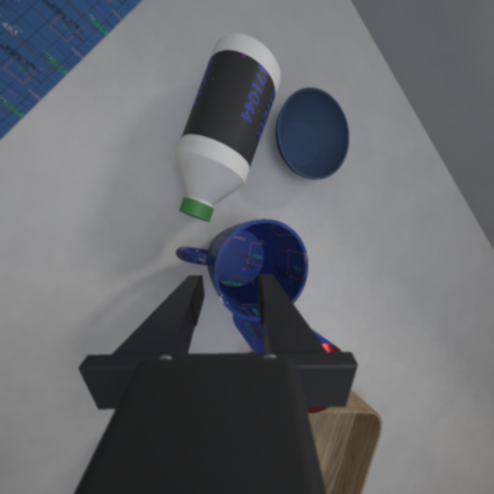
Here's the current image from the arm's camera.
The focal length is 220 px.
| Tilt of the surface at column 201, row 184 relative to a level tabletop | 39° |
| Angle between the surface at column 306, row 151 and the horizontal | 0° |
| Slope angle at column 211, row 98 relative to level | 41° |
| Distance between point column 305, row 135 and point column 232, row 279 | 8.0 inches |
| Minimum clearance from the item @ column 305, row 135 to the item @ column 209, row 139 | 0.5 inches |
